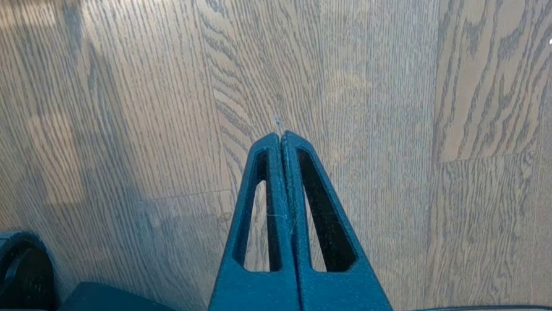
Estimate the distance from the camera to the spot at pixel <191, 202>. Approx. 50.8 centimetres
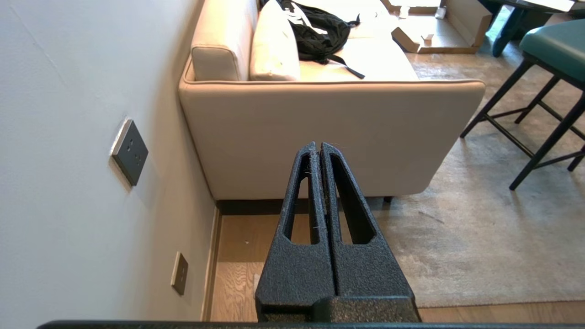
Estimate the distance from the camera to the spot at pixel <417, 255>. Approx. 118.5 centimetres
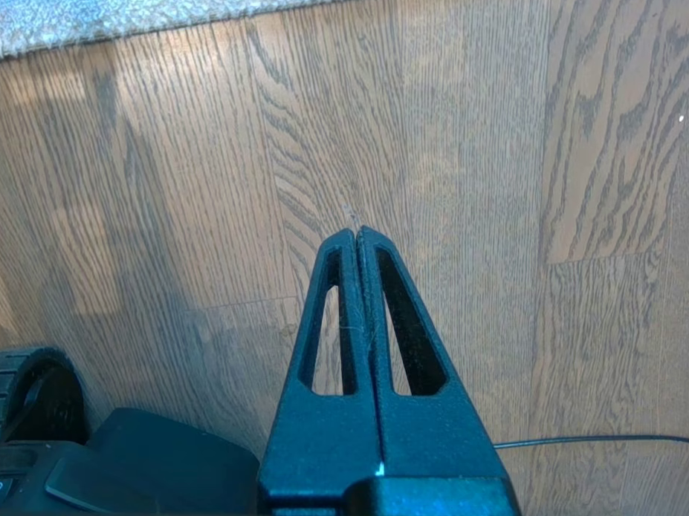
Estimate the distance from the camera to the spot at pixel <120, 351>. Approx. 52.5 centimetres
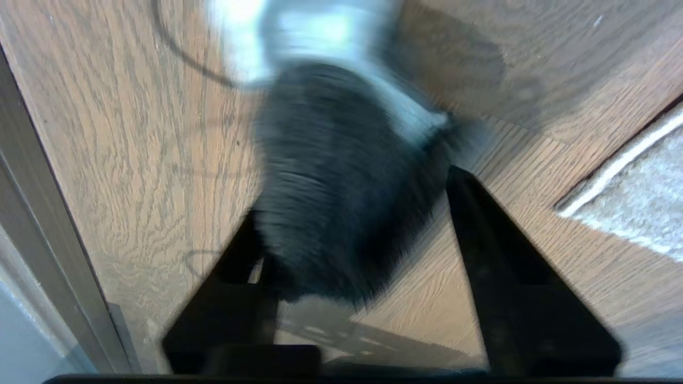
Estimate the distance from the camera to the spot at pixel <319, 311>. Approx. 44.8 centimetres
